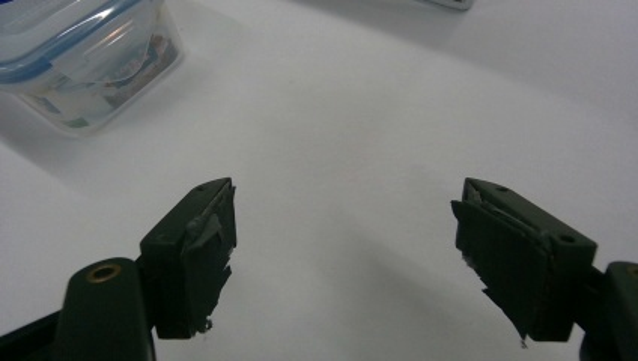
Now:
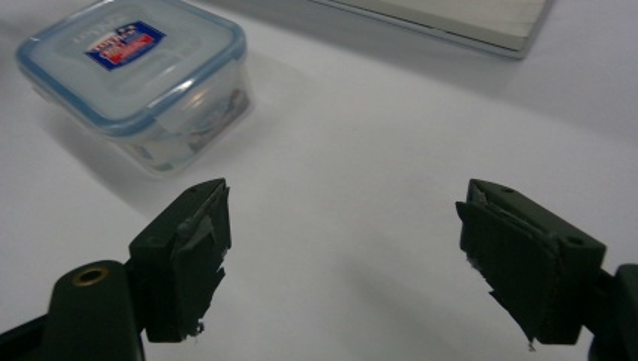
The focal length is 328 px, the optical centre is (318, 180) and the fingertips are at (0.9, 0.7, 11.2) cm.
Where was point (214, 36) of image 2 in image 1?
out of view
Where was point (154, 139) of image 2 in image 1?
[56, 88]
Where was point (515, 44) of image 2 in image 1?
out of view
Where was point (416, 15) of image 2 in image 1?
out of view
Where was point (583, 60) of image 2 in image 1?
[524, 13]
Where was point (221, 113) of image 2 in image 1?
[142, 62]
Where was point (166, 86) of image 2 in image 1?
[63, 26]
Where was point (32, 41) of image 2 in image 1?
out of view
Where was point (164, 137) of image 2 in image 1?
[70, 87]
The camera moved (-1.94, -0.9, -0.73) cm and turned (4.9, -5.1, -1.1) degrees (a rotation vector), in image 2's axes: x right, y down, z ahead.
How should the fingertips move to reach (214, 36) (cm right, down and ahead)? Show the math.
In image 1: out of view, so can't triangulate
Depth by eye ≈ 17.5 cm
Right of the camera = (x - centre x) * depth / focal length = (214 - 318) * 17.5 / 328 = -5.5 cm
Down from the camera = (y - centre y) * depth / focal length = (36 - 180) * 17.5 / 328 = -7.7 cm
From the fingertips = (right, down, depth) - fingertips = (-5.5, -7.7, 17.5) - (0.9, 0.7, 11.2) = (-6.4, -8.4, 6.3) cm
Between the fingers? no
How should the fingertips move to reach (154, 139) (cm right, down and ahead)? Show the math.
In image 1: (56, 88)
Lens distortion: small
With the camera's turn undone = (56, 88) rotated by (-4.9, 5.1, 1.1) degrees = (107, 118)
Shift in x = 107 - 154 = -47 px
Pixels from centre = 107 - 318 = -211 px
Depth = (focal length * move right - pixels from centre * move ahead) / shift = (328 * (-1.94) - (-211) * (-0.73)) / (-47) = (-636.32 - 154.03) / (-47) = -790.35 / (-47) = 16.8 cm
Right of the camera = (x - centre x) * depth / focal length = (154 - 318) * 16.8 / 328 = -8.4 cm
Down from the camera = (y - centre y) * depth / focal length = (139 - 180) * 16.8 / 328 = -2.1 cm
From the fingertips = (right, down, depth) - fingertips = (-8.4, -2.1, 16.8) - (0.9, 0.7, 11.2) = (-9.3, -2.8, 5.6) cm
Between the fingers? no
